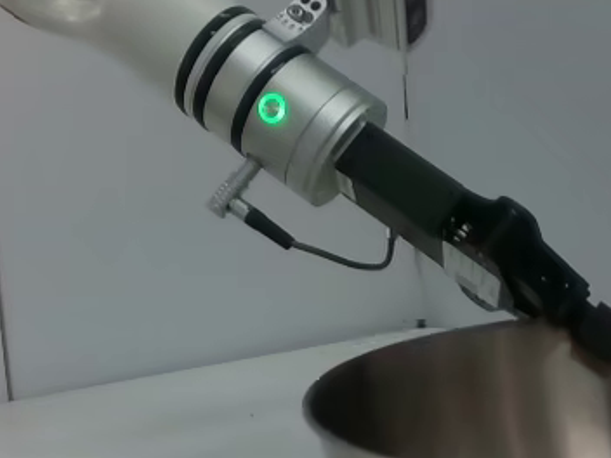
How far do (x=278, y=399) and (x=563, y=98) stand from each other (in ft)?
0.99

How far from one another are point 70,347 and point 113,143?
16.9cm

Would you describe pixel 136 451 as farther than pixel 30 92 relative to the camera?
No

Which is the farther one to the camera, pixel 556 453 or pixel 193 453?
pixel 193 453

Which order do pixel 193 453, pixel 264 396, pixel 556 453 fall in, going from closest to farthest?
pixel 556 453 < pixel 193 453 < pixel 264 396

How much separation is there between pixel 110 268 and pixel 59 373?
9.5 centimetres

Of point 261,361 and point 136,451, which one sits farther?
point 261,361

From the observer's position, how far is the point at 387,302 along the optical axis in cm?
94.1

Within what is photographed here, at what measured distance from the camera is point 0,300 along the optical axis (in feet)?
2.71

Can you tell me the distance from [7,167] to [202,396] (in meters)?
0.23

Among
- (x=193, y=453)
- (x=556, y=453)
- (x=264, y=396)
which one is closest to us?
(x=556, y=453)

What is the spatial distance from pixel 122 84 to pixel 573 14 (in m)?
0.35

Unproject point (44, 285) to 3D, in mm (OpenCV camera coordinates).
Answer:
(-208, 45, 835)

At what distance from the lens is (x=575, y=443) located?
0.45 m

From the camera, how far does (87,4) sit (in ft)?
1.70

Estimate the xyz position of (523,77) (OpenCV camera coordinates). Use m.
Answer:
(0.159, -0.111, 0.775)

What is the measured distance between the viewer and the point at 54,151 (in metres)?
0.83

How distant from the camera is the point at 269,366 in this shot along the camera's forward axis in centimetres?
88.9

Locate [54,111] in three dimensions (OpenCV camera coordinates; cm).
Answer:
(-19.5, -9.1, 82.2)

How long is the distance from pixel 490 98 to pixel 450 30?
6.0 centimetres

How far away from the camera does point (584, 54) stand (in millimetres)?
737

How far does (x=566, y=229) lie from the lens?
782mm

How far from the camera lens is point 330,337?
92.7 centimetres
